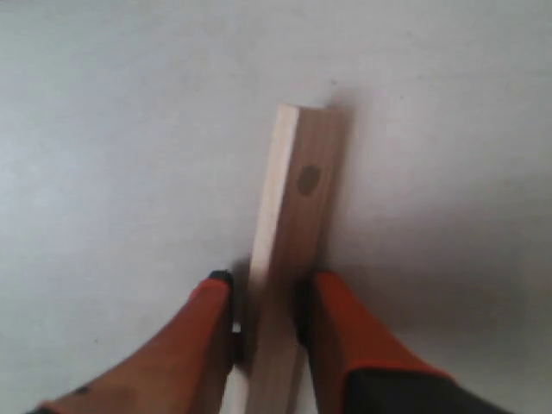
### what is distance of the spot at pixel (358,297) to the camera
(A) 8.6 centimetres (B) 12.2 centimetres
(B) 12.2 centimetres

### Can you tell how far the spot at pixel (474,14) is from the camera?
(A) 10.3 centimetres (B) 5.3 centimetres
(A) 10.3 centimetres

### How far does the camera sit from the spot at pixel (252,287)?
(A) 15.6 centimetres (B) 10.7 centimetres
(B) 10.7 centimetres

### Estimate how far the spot at pixel (279,386) lies from the spot at pixel (252,287) in the physical scene.
(A) 1.6 centimetres (B) 0.8 centimetres (C) 0.4 centimetres (D) 3.3 centimetres
(D) 3.3 centimetres

### Tell me the distance from the viewpoint to the spot at pixel (279,386).
(A) 6.1 centimetres (B) 11.9 centimetres
(B) 11.9 centimetres

### How far away from the viewer does the spot at pixel (295,223) sit?
(A) 16.4 centimetres (B) 4.4 centimetres (C) 6.8 centimetres (D) 10.6 centimetres
(D) 10.6 centimetres

